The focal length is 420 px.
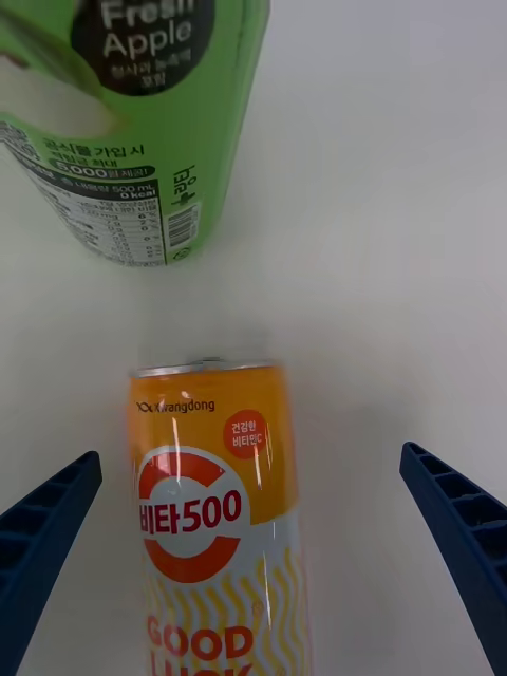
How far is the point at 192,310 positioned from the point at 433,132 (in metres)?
0.142

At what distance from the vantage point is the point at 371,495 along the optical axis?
0.174 metres

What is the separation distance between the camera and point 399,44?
19.5 cm

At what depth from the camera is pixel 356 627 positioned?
16.8 centimetres

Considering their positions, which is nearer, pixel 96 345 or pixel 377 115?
pixel 96 345

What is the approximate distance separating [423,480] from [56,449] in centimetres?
12.9

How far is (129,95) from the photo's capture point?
6.3 centimetres

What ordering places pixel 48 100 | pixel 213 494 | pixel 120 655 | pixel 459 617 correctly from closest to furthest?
pixel 48 100 → pixel 213 494 → pixel 120 655 → pixel 459 617

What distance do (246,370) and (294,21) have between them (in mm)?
168

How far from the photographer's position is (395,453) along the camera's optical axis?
6.98 inches

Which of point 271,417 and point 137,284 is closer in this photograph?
point 271,417

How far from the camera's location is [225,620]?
0.111 meters

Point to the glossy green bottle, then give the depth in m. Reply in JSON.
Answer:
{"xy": [127, 137], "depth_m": 0.074}

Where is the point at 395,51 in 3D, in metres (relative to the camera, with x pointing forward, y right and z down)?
(0.194, 0.068, -0.136)

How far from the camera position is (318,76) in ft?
0.611

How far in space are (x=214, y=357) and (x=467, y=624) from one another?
158 mm

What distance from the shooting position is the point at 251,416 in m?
0.120

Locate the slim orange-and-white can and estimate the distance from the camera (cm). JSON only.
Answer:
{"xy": [216, 518], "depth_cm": 11.3}

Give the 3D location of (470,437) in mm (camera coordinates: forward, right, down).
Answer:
(184, 98, 44)
